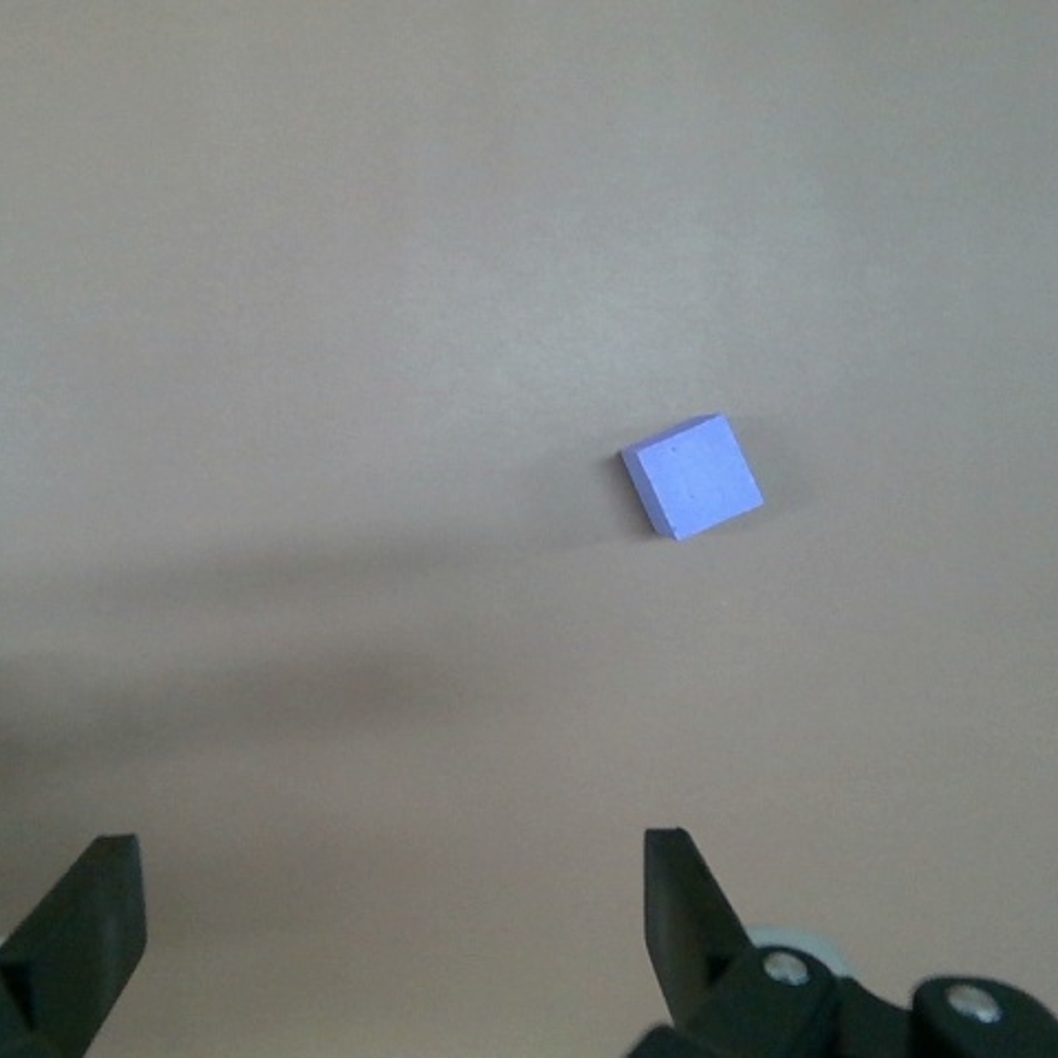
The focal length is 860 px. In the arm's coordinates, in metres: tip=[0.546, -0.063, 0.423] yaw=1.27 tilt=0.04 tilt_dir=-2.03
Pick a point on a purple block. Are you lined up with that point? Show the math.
Purple block: at (695, 479)
Where the gripper would land: (455, 551)
Gap right in the picture ~ 0.148 m
Gap up in the picture ~ 0.051 m
Picture right, in the arm's axes = (cos(yaw), sin(yaw)) = (cos(1.27), sin(1.27)) = (0.296, 0.955)
Picture up, in the arm's axes = (-sin(yaw), cos(yaw)) = (-0.955, 0.296)
Move = gap right * picture right + gap up * picture up = 0.148 * (0.296, 0.955) + 0.051 * (-0.955, 0.296) = (-0.005, 0.156) m
New position = tip + move = (0.546, -0.063) + (-0.005, 0.156) = (0.541, 0.093) m
Distance to move = sqrt((-0.005)**2 + 0.156**2) = 0.156 m
Lined up (within 0.02 m)? 0.156 >= 0.02, so no
